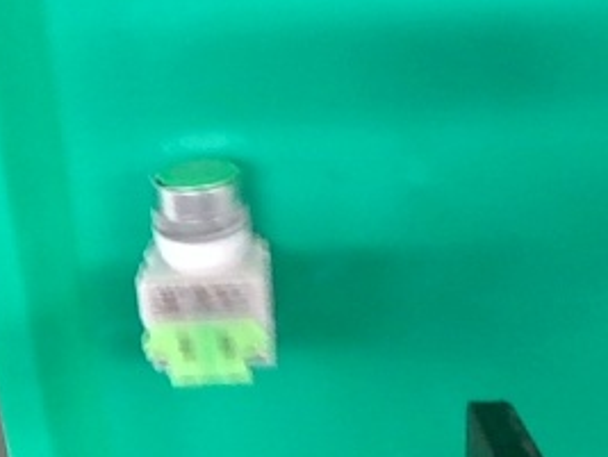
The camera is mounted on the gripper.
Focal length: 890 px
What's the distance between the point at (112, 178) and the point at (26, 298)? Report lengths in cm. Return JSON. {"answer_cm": 5}
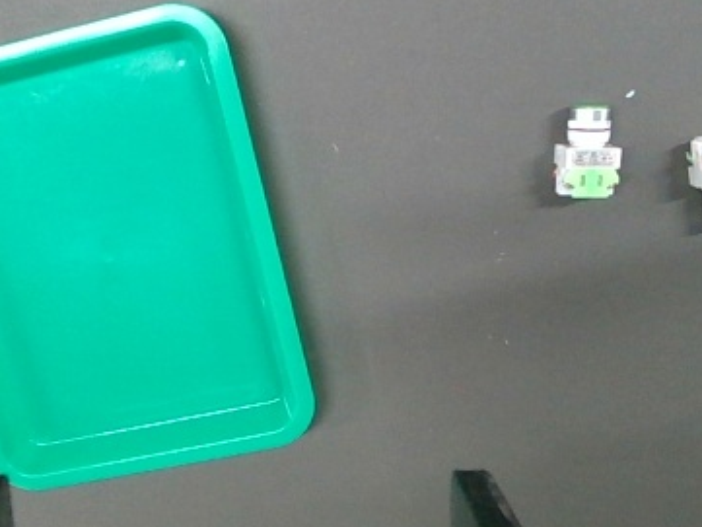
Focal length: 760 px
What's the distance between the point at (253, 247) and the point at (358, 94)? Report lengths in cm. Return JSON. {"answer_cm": 13}
